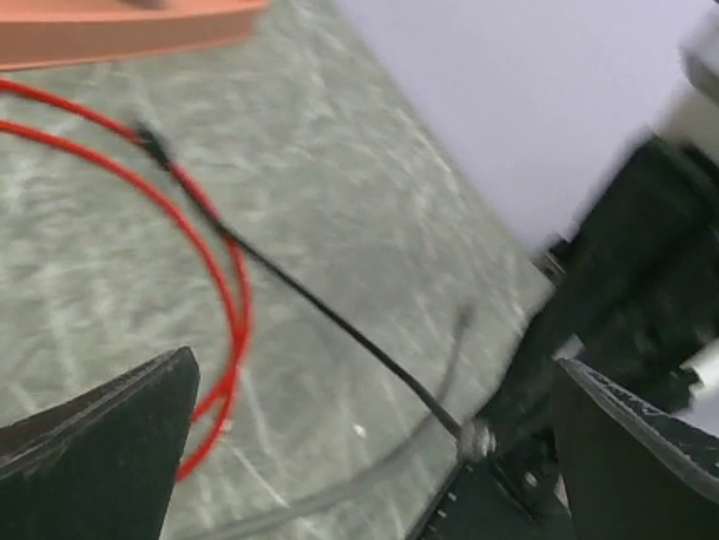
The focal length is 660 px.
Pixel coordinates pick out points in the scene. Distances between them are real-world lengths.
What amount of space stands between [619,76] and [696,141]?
574 mm

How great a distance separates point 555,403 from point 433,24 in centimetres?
75.3

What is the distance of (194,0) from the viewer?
58.4cm

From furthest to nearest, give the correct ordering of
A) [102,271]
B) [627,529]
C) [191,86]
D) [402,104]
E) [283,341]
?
[402,104]
[191,86]
[283,341]
[102,271]
[627,529]

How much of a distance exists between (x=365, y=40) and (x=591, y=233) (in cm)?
64.8

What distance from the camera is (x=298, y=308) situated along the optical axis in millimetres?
485

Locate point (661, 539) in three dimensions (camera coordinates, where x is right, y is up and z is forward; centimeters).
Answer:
(4.0, -3.6, 8.3)

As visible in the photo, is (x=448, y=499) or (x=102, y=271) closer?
(x=102, y=271)

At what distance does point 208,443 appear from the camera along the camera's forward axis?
1.218 feet

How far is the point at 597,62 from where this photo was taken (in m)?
0.736

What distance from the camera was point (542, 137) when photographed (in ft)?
2.608

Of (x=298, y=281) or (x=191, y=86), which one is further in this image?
(x=191, y=86)

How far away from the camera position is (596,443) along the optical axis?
112 millimetres

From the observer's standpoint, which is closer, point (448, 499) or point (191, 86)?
point (448, 499)

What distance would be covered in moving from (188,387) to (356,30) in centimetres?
75.2

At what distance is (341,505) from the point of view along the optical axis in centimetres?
41.2

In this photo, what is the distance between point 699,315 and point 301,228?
36.7 cm

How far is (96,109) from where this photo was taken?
0.459 metres

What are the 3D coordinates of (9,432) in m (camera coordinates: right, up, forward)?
(-0.052, -0.024, 0.098)

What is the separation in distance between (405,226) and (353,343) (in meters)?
0.183

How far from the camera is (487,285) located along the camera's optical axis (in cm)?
69.5

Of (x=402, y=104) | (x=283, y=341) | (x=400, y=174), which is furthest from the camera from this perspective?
(x=402, y=104)

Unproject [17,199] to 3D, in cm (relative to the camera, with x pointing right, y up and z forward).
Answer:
(-19.3, 4.0, 38.1)
